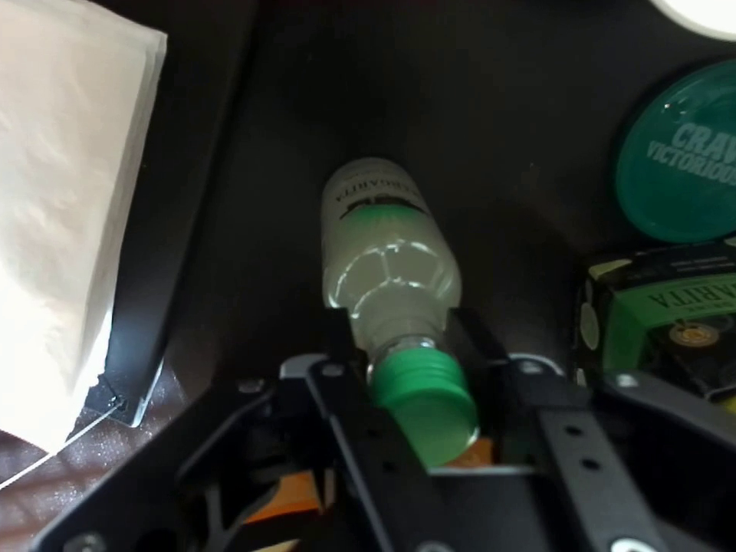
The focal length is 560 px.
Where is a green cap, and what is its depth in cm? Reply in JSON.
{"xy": [423, 382], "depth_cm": 13.3}
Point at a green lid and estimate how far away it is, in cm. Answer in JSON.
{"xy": [704, 149], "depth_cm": 26.3}
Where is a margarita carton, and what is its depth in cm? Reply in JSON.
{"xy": [695, 307], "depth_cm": 23.7}
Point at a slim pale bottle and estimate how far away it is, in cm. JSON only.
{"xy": [389, 246], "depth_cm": 18.4}
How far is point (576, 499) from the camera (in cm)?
7.9
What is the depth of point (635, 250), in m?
0.291
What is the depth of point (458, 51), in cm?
24.8
